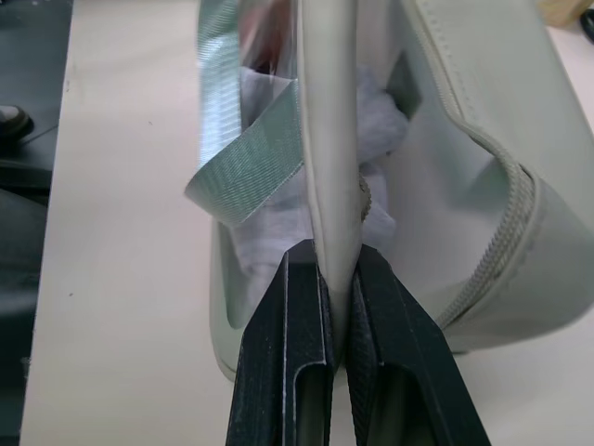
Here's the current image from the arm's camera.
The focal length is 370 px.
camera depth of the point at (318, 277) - 0.071 meters
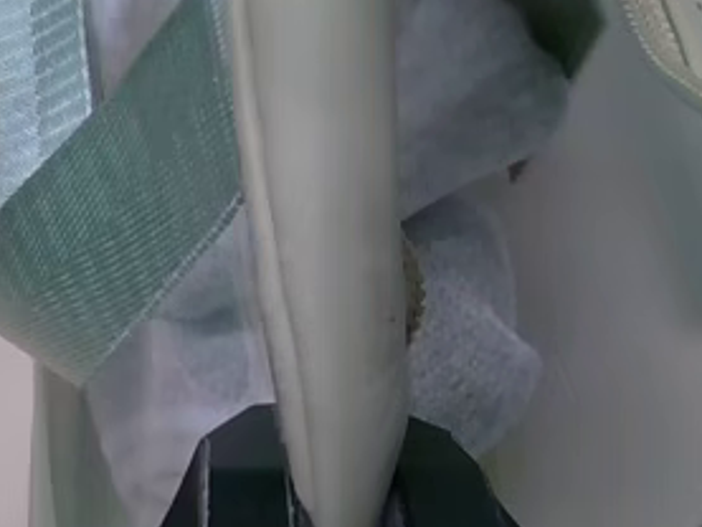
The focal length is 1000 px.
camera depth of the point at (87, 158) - 0.118 meters
